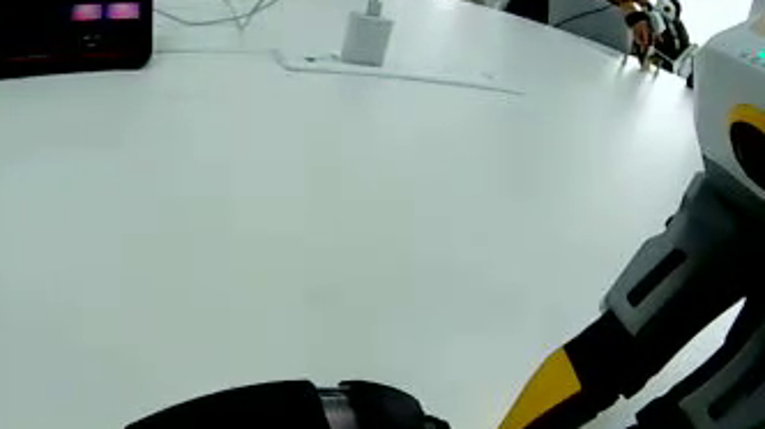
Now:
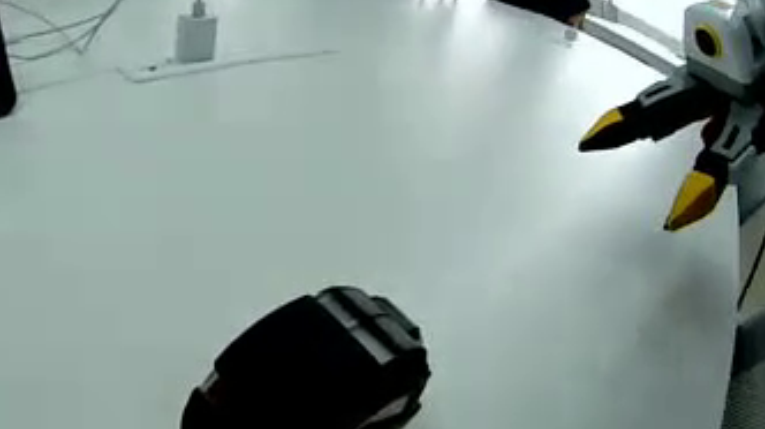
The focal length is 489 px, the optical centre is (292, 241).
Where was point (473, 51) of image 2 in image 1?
[658, 135]
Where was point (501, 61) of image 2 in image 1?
[683, 152]
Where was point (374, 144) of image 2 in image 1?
[531, 201]
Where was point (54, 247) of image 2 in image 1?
[115, 213]
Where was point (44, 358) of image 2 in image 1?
[41, 328]
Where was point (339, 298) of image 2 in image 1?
[361, 405]
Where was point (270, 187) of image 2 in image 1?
[391, 218]
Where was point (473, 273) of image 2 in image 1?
hidden
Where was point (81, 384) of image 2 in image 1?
[63, 371]
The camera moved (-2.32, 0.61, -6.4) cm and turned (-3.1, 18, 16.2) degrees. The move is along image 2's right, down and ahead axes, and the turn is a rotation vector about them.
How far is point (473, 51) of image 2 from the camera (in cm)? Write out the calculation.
Same point in image 1: (658, 135)
Lens distortion: too large to triangulate
Depth ~ 81.3 cm
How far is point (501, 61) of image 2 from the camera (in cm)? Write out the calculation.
Same point in image 1: (683, 152)
Lens distortion: too large to triangulate
Depth ~ 80.2 cm
